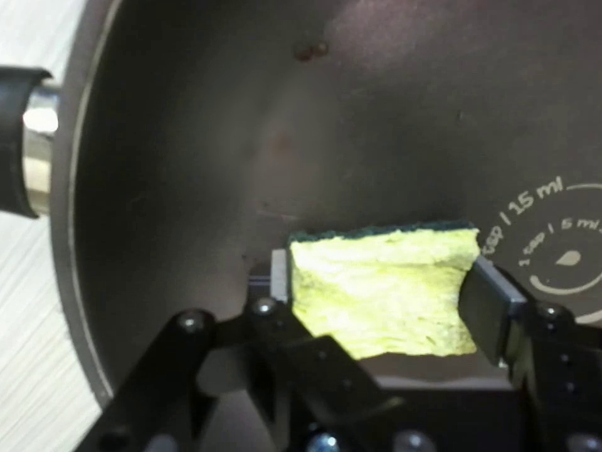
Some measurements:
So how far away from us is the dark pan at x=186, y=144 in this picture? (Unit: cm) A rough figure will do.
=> about 16 centimeters
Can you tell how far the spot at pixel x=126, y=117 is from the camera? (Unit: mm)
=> about 129 millimeters
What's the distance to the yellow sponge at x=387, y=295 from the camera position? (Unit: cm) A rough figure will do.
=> about 15 centimeters
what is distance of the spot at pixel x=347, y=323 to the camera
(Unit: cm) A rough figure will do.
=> about 15 centimeters
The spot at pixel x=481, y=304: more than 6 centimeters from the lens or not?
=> yes
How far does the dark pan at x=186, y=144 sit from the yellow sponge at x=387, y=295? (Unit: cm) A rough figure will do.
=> about 8 centimeters
